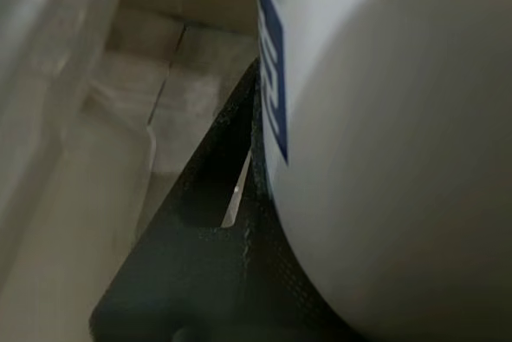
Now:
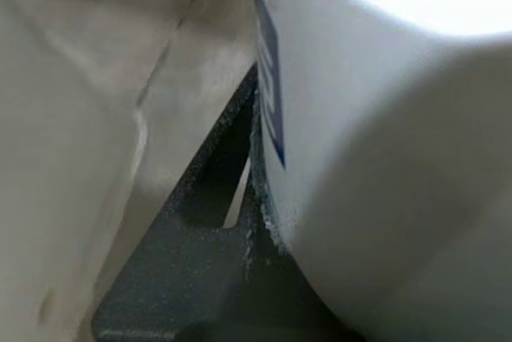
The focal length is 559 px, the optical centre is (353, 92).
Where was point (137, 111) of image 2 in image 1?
[148, 126]
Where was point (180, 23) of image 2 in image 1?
[170, 64]
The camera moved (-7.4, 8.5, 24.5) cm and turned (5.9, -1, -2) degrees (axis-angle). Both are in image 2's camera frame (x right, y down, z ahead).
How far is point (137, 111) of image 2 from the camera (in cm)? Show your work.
In image 1: (148, 126)
Lens distortion: small
Without the rotation = (148, 126) rotated by (-5.9, 1, 2) degrees = (155, 177)
Disparity in y = 177 − 111 = 66 px
Pixels from centre = 177 − 92 = 85 px
Depth = (focal length × move down − pixels from centre × move ahead) / disparity = (559 × 8.5 − 85 × 24.5) / 66 = (4751.5 − 2082.5) / 66 = 2669 / 66 = 40.4 cm
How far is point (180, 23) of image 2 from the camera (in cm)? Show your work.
In image 1: (170, 64)
Lens distortion: small
Without the rotation = (170, 64) rotated by (-5.9, 1, 2) degrees = (181, 115)
Disparity in y = 115 − 23 = 92 px
Pixels from centre = 115 − 92 = 23 px
Depth = (focal length × move down − pixels from centre × move ahead) / disparity = (559 × 8.5 − 23 × 24.5) / 92 = (4751.5 − 563.5) / 92 = 4188 / 92 = 45.5 cm
